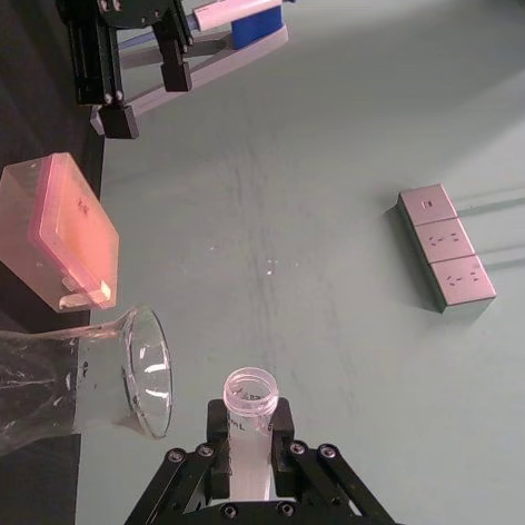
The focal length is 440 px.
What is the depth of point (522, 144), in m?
0.920
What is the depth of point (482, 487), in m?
0.624
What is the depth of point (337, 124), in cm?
103.0
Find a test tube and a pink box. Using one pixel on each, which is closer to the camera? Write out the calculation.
Test tube: at (250, 394), depth ≈ 15.0 cm
Pink box: at (50, 230), depth ≈ 30.8 cm
Depths: 15.0 < 30.8
Answer: test tube
